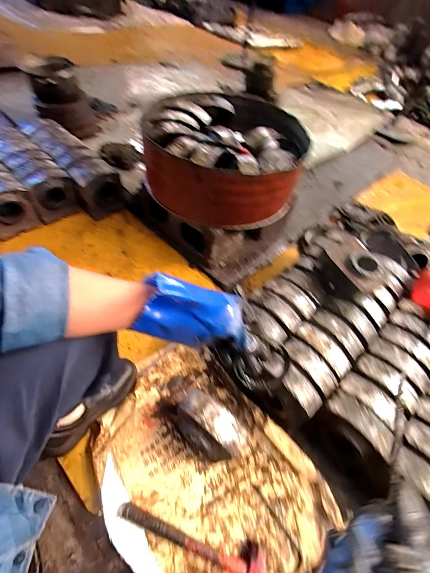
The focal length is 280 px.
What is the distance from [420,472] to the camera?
568mm

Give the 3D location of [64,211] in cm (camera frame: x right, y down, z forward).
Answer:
(-61.5, -30.9, 112.4)

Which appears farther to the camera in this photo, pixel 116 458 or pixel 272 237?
pixel 272 237

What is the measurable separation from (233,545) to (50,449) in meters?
0.45

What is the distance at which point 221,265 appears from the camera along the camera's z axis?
3.366ft

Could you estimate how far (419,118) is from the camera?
205.4 cm

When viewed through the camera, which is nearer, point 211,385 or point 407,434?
point 407,434

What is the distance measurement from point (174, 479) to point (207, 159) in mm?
821

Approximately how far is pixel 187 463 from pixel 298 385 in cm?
32.7

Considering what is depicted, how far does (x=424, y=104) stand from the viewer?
208.8 centimetres

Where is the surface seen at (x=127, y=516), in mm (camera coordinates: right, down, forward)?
(-188, 497, 594)

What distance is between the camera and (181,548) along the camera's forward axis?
0.58 m

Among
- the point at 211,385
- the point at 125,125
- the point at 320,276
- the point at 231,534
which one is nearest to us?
the point at 231,534

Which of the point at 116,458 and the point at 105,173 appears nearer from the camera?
the point at 116,458

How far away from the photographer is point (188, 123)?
953 mm

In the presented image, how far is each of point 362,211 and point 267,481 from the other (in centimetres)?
114.3

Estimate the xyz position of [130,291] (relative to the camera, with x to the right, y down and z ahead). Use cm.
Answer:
(-10.5, 0.6, 34.4)

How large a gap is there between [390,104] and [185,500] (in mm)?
2670

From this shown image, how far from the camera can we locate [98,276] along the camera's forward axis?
1.115 ft

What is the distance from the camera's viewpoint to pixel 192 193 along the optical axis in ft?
2.69

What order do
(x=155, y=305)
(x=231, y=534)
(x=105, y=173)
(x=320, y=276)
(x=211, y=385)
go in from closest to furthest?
(x=155, y=305) < (x=231, y=534) < (x=211, y=385) < (x=320, y=276) < (x=105, y=173)

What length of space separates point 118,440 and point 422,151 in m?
2.21

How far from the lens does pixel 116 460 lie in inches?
24.95
